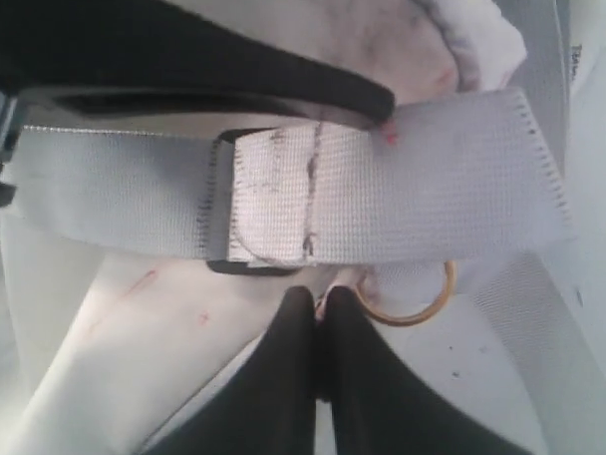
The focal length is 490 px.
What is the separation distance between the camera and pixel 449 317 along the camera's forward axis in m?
0.205

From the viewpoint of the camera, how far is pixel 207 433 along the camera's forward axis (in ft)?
0.214

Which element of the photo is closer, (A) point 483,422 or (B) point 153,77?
(B) point 153,77

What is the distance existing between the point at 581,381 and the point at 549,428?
0.83 inches

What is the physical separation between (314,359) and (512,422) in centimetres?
13.0

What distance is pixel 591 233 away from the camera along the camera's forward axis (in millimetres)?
180

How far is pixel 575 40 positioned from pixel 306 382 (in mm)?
169

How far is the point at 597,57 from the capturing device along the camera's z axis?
18.0 cm

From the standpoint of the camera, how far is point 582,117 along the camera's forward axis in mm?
184

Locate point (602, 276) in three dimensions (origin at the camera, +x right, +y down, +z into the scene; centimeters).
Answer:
(10.7, 1.8, 17.8)

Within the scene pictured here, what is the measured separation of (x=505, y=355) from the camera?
0.638 ft

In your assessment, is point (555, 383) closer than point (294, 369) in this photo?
No

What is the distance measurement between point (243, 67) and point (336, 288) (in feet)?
0.190

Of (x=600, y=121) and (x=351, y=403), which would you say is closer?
(x=351, y=403)

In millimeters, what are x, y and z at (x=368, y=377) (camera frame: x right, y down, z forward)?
(10, 24, 79)

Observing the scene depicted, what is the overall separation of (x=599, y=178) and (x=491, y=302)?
0.061m

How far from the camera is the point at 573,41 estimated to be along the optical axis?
0.591 ft

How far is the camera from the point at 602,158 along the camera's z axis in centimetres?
17.9

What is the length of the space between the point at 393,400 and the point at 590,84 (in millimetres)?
165

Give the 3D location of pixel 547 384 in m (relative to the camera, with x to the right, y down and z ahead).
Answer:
(0.090, 0.058, 0.186)

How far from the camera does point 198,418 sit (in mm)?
70
